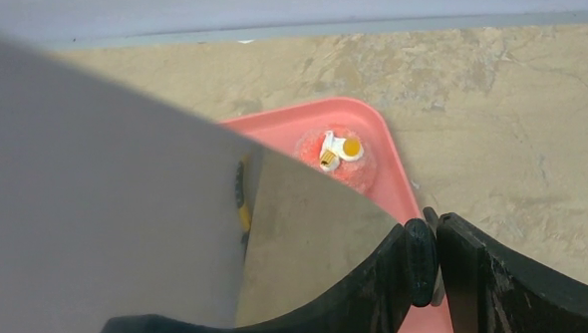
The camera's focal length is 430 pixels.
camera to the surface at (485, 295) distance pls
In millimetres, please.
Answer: 95 millimetres
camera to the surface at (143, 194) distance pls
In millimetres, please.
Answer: 284 millimetres
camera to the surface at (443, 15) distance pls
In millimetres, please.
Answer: 377 millimetres
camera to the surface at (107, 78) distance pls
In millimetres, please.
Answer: 353 millimetres
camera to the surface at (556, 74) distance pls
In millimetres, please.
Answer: 313 millimetres
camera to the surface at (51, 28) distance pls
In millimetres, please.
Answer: 407 millimetres
